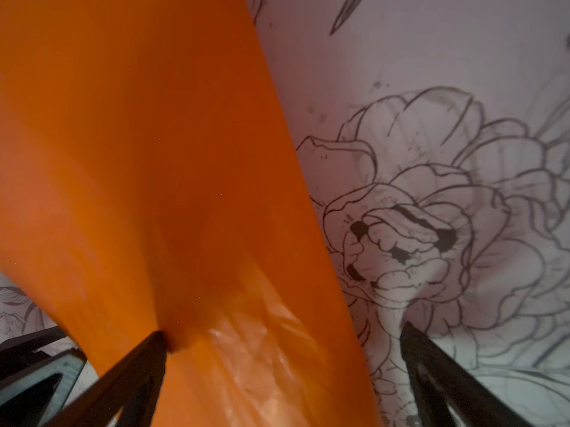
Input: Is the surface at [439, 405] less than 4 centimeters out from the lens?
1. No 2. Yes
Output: 1
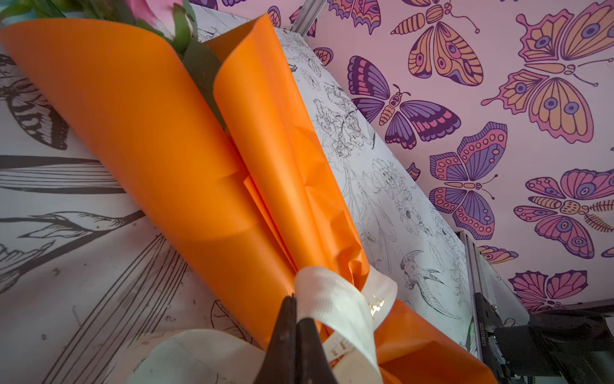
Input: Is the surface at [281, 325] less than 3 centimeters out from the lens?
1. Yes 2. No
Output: 2
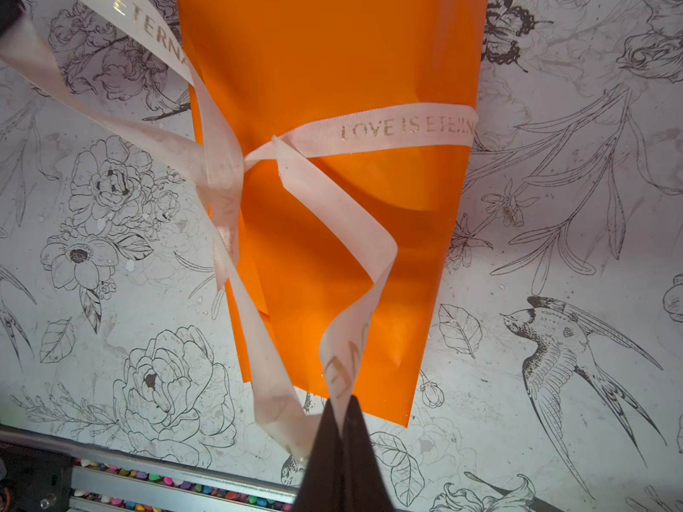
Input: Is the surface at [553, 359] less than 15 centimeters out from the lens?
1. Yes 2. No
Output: 2
